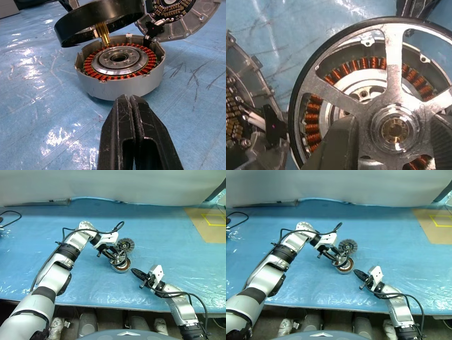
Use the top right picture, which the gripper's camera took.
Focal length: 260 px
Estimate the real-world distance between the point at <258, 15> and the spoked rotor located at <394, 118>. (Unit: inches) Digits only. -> 6
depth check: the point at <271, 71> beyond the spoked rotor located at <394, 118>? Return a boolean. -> True
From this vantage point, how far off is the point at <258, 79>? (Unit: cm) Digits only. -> 14
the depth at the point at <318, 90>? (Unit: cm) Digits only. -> 11
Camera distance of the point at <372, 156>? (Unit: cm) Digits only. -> 10
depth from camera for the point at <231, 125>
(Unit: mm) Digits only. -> 116
